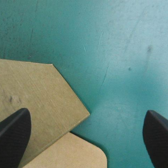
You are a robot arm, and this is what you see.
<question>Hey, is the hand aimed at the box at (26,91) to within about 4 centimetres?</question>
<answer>no</answer>
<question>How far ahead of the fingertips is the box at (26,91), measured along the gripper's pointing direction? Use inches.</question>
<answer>about 2.4 inches</answer>
